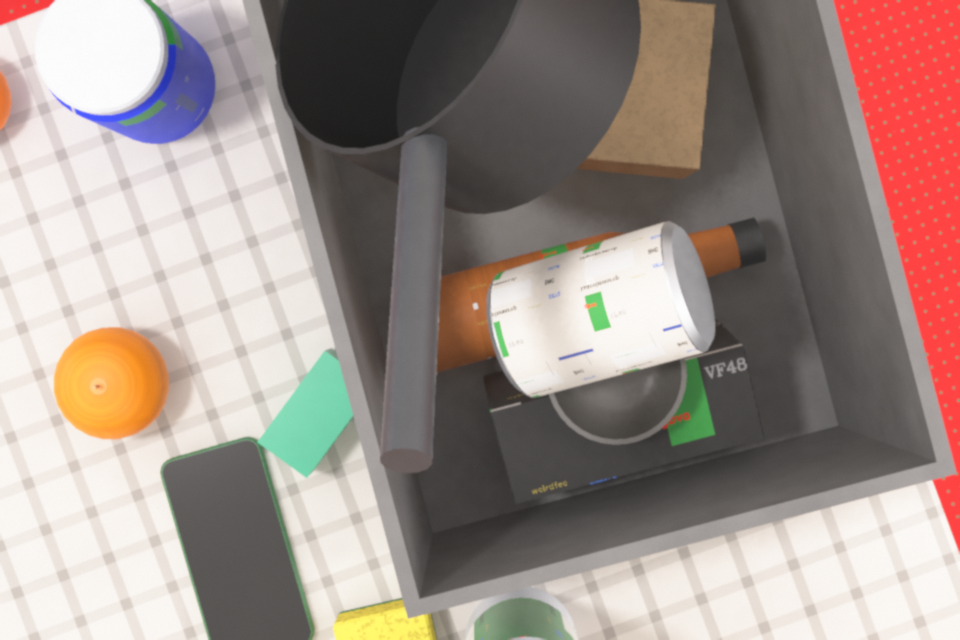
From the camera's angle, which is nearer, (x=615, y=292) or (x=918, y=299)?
(x=615, y=292)

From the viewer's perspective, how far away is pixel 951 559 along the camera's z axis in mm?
1005

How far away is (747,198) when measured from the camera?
0.998 metres

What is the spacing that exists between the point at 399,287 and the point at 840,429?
436mm

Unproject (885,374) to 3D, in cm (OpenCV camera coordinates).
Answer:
(23.0, 3.1, 84.1)

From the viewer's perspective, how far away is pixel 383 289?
3.278 ft

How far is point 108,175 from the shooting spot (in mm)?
1001

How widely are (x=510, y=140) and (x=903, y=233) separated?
116.9cm

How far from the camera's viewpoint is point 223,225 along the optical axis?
39.43 inches

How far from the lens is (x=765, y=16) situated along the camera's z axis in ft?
2.950

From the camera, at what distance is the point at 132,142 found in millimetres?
1001

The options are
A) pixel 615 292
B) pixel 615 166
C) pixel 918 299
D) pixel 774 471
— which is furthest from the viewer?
pixel 918 299

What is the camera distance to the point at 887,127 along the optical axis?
69.96 inches

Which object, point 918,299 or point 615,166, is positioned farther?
point 918,299

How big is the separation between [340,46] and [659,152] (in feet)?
0.717

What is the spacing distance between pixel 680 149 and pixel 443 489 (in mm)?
278

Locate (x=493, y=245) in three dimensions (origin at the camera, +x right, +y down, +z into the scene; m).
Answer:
(0.009, -0.050, 0.998)
